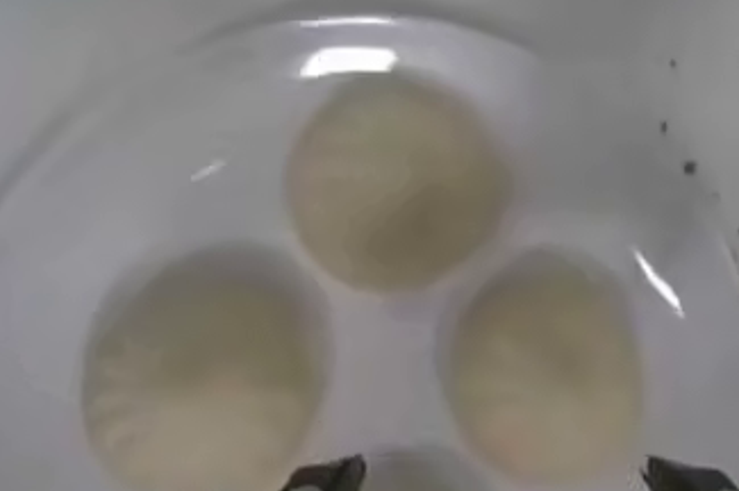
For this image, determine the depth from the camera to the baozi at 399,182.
Around 12.1 inches.
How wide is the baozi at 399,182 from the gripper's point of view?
Around 3.5 inches.
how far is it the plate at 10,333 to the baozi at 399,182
Around 6.0 inches.
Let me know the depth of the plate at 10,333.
Around 10.5 inches.
